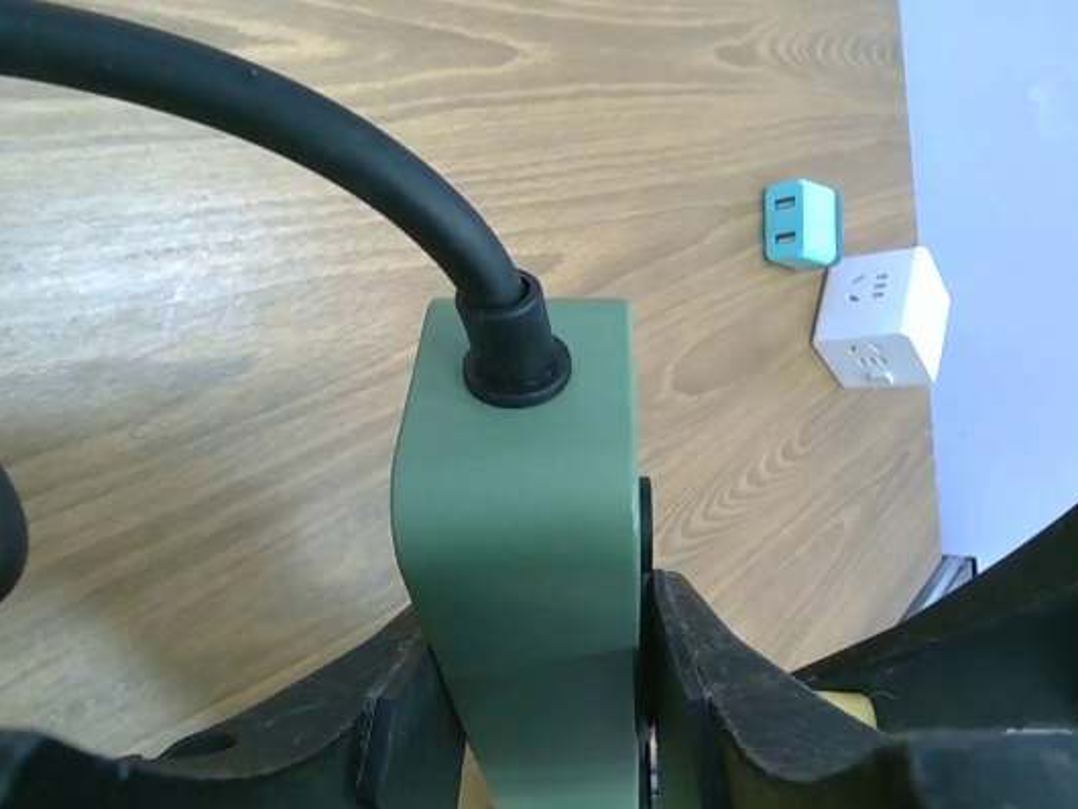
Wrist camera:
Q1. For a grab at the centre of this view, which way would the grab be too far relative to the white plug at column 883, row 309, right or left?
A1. left

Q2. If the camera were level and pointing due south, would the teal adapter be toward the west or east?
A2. west

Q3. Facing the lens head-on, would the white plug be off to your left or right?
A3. left

